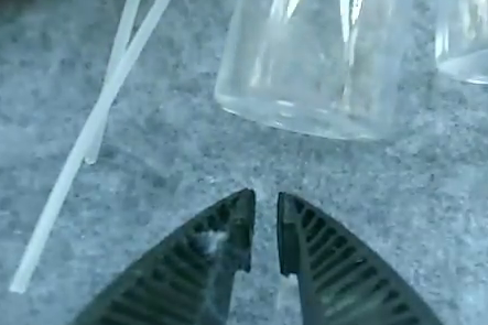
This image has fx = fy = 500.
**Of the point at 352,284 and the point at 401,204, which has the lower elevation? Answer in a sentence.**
The point at 401,204 is lower.

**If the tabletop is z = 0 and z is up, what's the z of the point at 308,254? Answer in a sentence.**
It's 3.3 cm up.

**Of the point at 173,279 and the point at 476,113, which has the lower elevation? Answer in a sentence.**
It's the point at 476,113.

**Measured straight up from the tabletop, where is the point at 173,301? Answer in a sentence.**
Its height is 4.4 cm.

